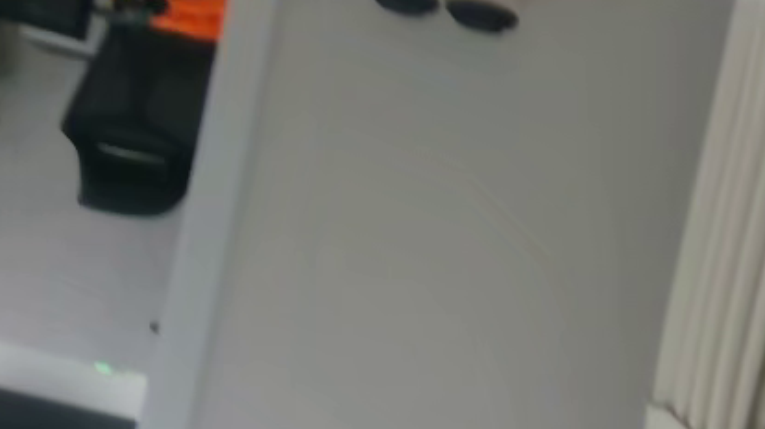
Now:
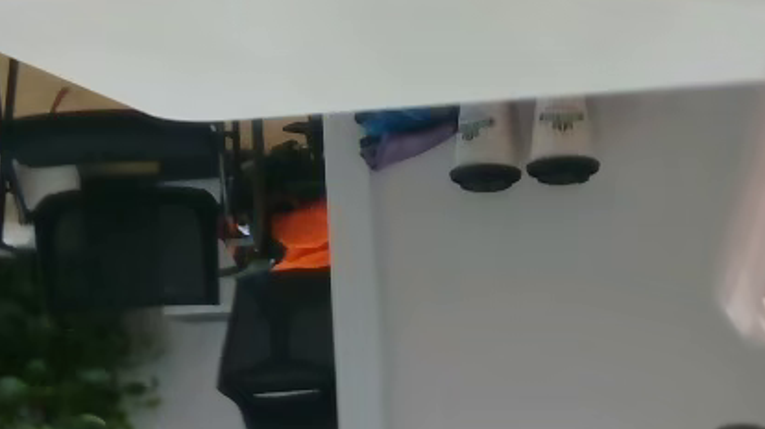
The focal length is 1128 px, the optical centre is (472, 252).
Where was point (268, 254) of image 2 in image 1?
[151, 6]
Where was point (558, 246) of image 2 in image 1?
[453, 92]
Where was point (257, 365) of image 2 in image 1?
[109, 116]
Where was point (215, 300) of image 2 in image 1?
[81, 36]
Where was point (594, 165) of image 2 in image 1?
[512, 19]
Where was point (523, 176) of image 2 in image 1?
[440, 9]
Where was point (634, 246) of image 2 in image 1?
[526, 115]
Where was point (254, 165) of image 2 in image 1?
out of view
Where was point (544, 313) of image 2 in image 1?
[419, 153]
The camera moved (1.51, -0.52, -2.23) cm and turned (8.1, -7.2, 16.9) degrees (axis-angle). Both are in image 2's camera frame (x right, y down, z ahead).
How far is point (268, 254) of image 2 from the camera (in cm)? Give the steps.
Same point in image 1: (151, 6)
Lens distortion: small
Corrected for the turn = (151, 6) rotated by (-8.1, 7.2, -16.9) degrees = (270, 250)
Parallax in y = 250 − 254 = -4 px, too small to triangulate
Depth ≈ 336.0 cm
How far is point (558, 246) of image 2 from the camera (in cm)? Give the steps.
Same point in image 1: (453, 92)
Lens distortion: small
Corrected for the turn = (453, 92) rotated by (-8.1, 7.2, -16.9) degrees = (571, 242)
Parallax in x = 571 − 558 = 13 px
Pixels from centre = 571 − 472 = 99 px
Depth = (focal length × move right − pixels from centre × move ahead) / parallax = (1128 × 1.51 − 99 × (-2.23)) / 13 = (1703.28 − (-220.77)) / 13 = 1924.05 / 13 = 148.0 cm
